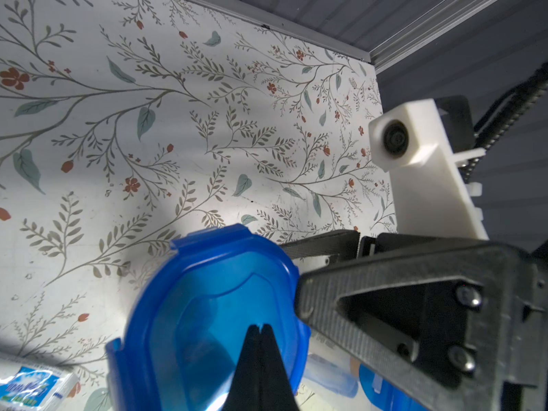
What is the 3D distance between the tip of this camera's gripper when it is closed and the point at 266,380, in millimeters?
29

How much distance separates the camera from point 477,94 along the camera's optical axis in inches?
17.76

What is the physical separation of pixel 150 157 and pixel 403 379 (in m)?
0.232

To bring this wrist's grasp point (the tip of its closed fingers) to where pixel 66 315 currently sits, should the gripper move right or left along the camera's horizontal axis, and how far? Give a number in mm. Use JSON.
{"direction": "left", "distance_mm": 151}

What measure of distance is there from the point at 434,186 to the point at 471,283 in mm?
54

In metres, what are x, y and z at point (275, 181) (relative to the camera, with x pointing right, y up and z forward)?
(0.000, 0.030, 0.308)

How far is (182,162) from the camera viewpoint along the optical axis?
232mm

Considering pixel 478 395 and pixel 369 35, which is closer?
pixel 478 395

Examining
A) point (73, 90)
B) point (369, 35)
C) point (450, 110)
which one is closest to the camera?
point (450, 110)

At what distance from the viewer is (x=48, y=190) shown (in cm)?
16.4

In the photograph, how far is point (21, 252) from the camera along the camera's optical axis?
0.151 m

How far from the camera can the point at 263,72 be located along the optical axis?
0.315m

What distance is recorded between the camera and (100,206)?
18.4 centimetres

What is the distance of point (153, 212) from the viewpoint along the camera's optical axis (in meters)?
0.210

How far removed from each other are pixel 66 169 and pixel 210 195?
0.124 meters

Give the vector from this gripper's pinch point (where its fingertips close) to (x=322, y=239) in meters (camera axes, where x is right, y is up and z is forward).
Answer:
(0.038, 0.030, 0.060)

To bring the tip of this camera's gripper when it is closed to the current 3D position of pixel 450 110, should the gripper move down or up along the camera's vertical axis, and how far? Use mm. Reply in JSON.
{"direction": "up", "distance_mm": 95}

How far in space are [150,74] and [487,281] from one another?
28.0cm

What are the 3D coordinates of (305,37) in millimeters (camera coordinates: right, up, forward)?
(51, 266, 395)

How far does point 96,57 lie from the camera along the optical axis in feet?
0.634

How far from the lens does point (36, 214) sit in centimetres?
15.8

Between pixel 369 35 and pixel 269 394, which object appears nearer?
pixel 269 394

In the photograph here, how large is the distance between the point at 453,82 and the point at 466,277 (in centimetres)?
54.1

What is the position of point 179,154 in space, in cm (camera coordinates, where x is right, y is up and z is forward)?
(-9.8, 5.0, 23.2)

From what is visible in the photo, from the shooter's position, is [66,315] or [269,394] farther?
[66,315]

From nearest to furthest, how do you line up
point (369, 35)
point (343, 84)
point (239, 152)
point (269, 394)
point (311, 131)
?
point (269, 394)
point (239, 152)
point (311, 131)
point (343, 84)
point (369, 35)

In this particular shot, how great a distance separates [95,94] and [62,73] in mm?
25
